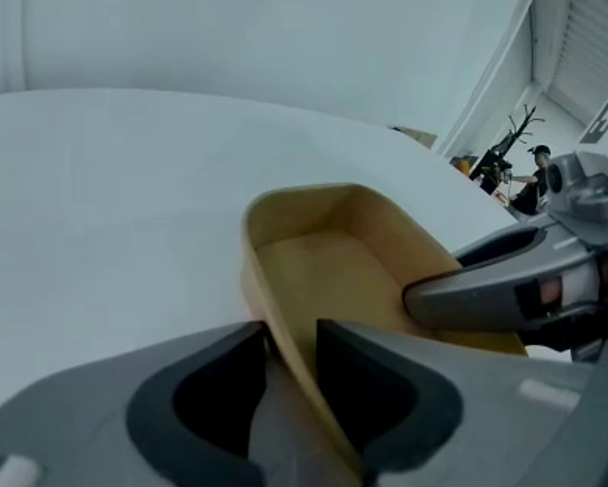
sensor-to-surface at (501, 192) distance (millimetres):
3100
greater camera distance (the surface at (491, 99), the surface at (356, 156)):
surface at (491, 99)
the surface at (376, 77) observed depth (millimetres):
576
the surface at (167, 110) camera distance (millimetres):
235
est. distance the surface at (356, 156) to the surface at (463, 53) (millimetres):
1007
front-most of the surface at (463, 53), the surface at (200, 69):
surface at (200, 69)
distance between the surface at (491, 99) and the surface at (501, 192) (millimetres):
1857
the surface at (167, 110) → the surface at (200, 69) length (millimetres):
165
